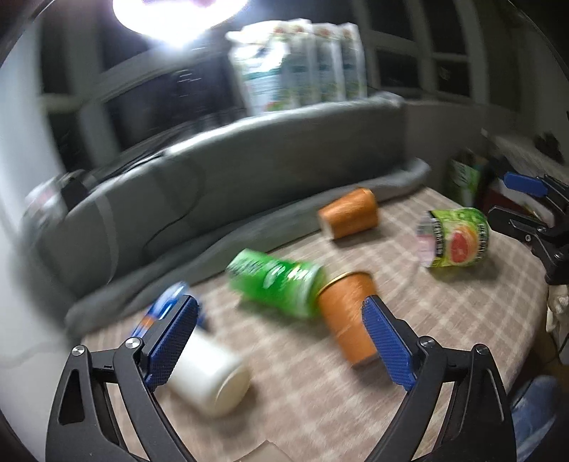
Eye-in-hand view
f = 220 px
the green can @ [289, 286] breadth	0.055 m
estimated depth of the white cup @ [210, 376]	0.151 m
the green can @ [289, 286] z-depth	0.228 m
